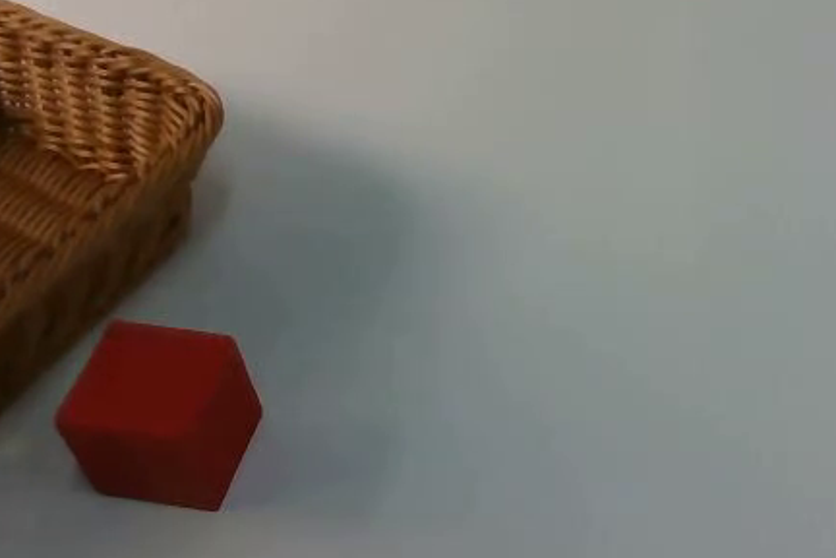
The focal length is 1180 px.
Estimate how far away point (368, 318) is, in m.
0.511
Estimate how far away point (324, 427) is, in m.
0.475
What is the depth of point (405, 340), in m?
0.502
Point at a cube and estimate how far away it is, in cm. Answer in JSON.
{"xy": [161, 413], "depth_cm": 42.0}
